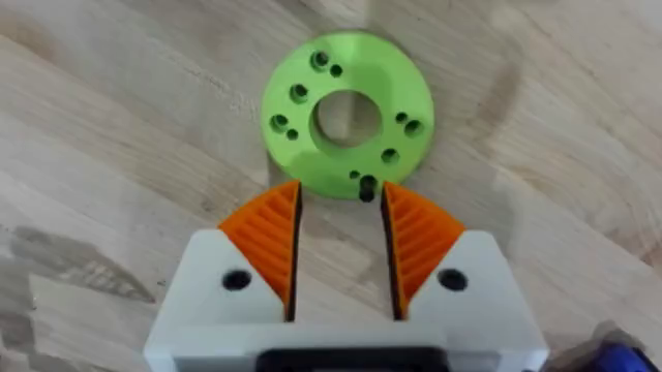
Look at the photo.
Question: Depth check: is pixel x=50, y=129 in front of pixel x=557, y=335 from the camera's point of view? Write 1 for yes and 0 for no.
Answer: 1

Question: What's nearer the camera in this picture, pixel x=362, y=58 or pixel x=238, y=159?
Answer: pixel x=362, y=58

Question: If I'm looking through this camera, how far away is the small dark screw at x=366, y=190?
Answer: about 20.2 centimetres

